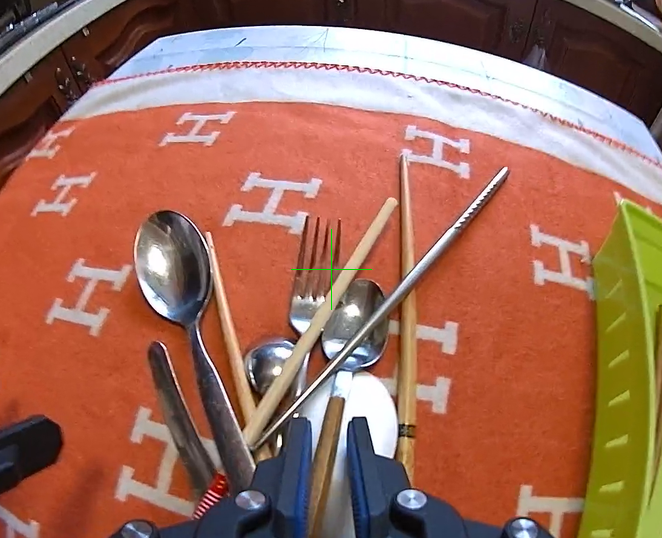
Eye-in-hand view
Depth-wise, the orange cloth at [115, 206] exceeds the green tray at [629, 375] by 96 millimetres.
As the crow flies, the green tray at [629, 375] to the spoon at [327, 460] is 136 millimetres.
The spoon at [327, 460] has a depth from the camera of 107 millimetres.
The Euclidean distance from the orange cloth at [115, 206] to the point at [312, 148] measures 135 millimetres.
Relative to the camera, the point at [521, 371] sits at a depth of 153 millimetres.
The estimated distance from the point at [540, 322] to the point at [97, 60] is 670 millimetres.
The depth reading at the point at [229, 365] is 155 millimetres.
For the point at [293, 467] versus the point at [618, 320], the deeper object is the point at [618, 320].
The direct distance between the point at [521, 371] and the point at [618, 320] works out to 60 millimetres.
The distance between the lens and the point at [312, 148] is 236 millimetres.
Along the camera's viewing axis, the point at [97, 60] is 445 millimetres out.
